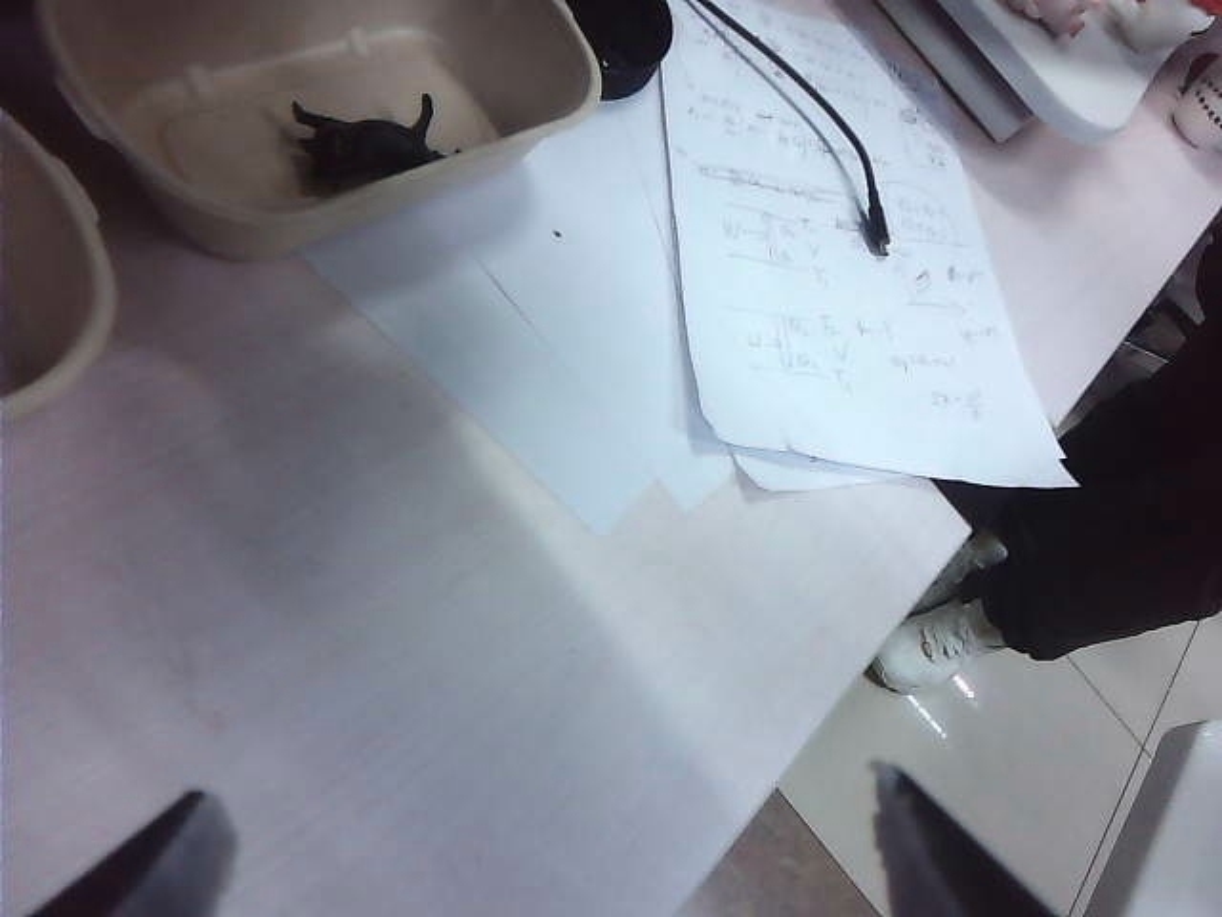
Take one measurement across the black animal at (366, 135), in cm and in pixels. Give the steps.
Physical size ≈ 5.4 cm
Endpoints: (302, 148), (429, 123)
Size in the image = √((429 - 302)² + (148 - 123)²) = 129 px
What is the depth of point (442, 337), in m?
0.326
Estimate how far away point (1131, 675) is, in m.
1.509
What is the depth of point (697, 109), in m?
0.447
